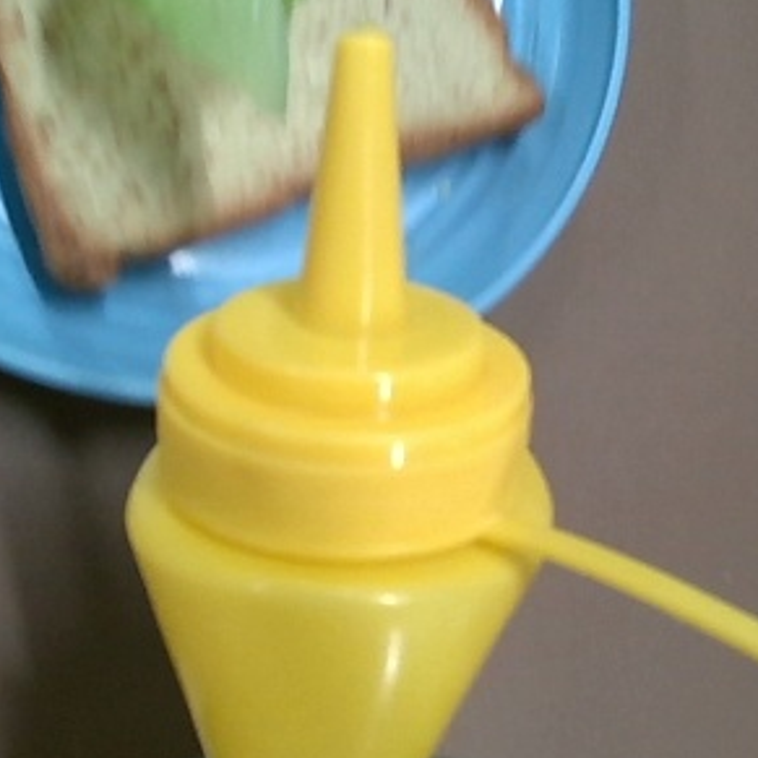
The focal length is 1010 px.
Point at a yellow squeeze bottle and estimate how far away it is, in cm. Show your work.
Location: (342, 418)
Edges: (156, 426), (519, 597)
Size in pixels = sqrt((519 - 156)**2 + (597 - 426)**2) = 401 px
Physical size ~ 3.7 cm
Depth = focal length * physical size / size in pixels = 1010 * 3.7 / 401 = 9.3 cm
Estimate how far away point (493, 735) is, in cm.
24.8
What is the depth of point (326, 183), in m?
0.093
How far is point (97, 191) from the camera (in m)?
0.196
